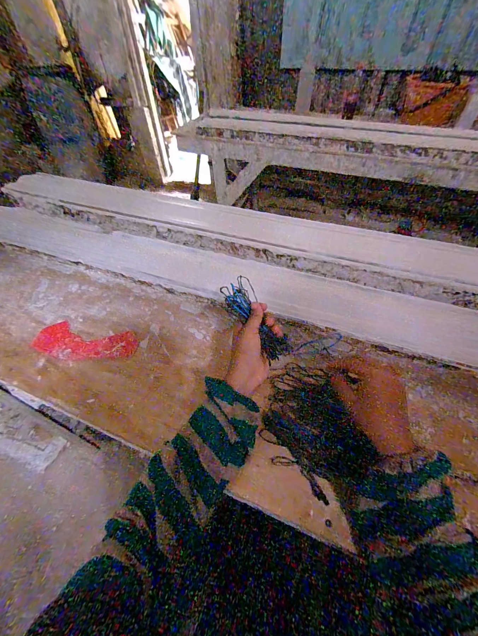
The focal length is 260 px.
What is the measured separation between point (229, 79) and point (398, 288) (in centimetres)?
229.4

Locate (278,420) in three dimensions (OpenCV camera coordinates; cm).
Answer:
(5.8, 15.4, 39.2)

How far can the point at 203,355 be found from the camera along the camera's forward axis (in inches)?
19.20

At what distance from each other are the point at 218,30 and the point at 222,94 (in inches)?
13.57

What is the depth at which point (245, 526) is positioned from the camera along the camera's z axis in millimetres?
329

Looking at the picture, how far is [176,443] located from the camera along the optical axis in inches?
13.53

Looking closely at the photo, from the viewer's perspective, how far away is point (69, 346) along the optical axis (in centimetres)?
50.4

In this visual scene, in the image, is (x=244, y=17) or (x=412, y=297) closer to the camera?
(x=412, y=297)

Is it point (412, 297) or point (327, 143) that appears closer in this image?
point (412, 297)

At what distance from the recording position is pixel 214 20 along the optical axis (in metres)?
1.849

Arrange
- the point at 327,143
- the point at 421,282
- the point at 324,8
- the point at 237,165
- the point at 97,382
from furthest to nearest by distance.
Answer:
the point at 324,8
the point at 237,165
the point at 327,143
the point at 421,282
the point at 97,382

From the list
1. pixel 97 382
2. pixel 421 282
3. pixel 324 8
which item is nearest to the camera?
pixel 97 382

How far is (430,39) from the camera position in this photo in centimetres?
163.6

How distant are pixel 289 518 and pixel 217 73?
2.764 metres

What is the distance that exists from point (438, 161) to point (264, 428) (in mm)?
1442

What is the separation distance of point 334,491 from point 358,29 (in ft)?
8.867

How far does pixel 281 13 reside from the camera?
1.791m

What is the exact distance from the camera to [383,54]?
1.807 m

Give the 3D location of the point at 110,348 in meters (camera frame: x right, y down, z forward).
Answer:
(-0.246, 0.058, 0.503)

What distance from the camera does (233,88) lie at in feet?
6.644

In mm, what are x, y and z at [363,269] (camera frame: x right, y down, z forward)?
(277, -109, 583)

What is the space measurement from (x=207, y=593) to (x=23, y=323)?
1.870ft

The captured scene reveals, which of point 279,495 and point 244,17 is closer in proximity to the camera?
point 279,495
